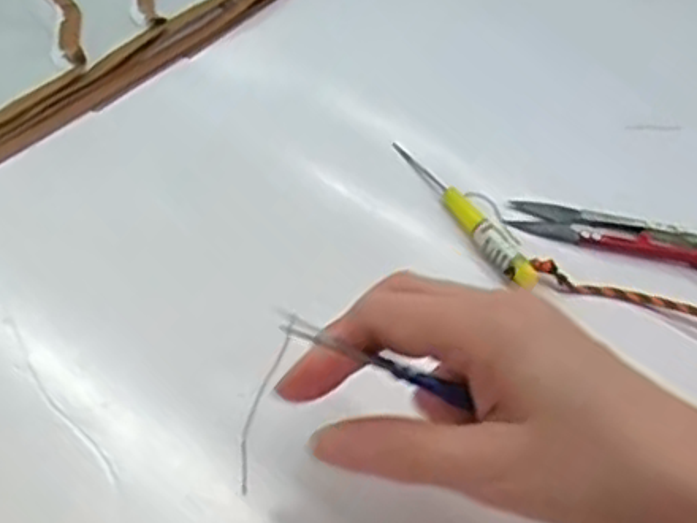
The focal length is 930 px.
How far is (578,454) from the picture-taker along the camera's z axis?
0.843ft

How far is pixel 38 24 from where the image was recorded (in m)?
0.495

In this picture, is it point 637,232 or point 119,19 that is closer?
point 637,232

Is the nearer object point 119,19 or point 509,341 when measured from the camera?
point 509,341

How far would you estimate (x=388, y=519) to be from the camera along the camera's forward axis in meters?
0.334

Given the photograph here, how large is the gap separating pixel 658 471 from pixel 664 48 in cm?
40.8

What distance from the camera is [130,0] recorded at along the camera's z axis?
51.2cm

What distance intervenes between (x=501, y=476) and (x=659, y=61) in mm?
416

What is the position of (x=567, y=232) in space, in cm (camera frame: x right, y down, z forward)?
(10.4, -1.4, 43.5)

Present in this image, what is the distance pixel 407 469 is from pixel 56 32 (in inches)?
13.05

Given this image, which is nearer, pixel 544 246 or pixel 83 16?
pixel 544 246

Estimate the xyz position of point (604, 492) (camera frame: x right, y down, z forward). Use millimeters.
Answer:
(72, 64, 260)

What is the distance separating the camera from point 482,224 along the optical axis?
0.425 meters

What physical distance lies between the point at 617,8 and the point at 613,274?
25.2 centimetres

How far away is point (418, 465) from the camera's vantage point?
27.5cm

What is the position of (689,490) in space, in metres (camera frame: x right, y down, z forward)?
(0.094, 0.063, 0.256)

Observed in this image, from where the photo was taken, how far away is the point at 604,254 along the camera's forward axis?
43.2 cm

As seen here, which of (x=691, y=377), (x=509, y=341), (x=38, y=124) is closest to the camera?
(x=509, y=341)

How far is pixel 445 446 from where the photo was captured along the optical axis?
0.272m

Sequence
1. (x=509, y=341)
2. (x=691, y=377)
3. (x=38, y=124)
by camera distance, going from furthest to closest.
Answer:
(x=38, y=124), (x=691, y=377), (x=509, y=341)

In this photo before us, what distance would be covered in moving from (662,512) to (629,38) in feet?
1.359

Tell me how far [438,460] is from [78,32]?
1.078 ft

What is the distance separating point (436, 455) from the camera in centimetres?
27.2
